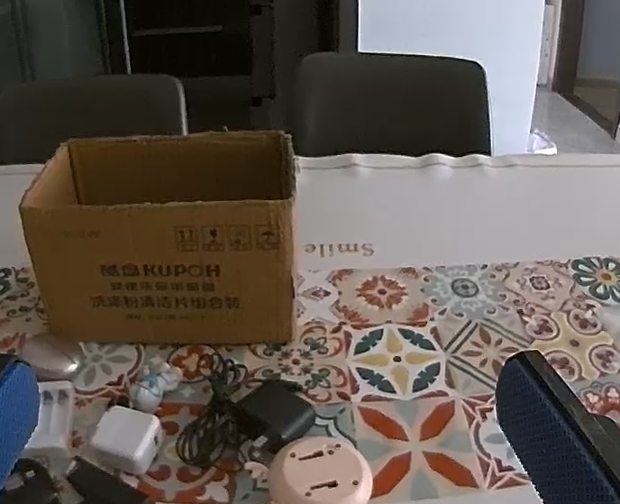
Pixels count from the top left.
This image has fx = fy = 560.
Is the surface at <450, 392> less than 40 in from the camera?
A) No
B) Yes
B
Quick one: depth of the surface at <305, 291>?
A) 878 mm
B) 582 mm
B
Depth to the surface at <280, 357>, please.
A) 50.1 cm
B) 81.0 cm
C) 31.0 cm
A
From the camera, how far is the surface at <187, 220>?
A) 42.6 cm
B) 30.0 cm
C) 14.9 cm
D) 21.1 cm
A
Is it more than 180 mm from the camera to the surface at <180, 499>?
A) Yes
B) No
A
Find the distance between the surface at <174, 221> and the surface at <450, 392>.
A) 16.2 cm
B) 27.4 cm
B
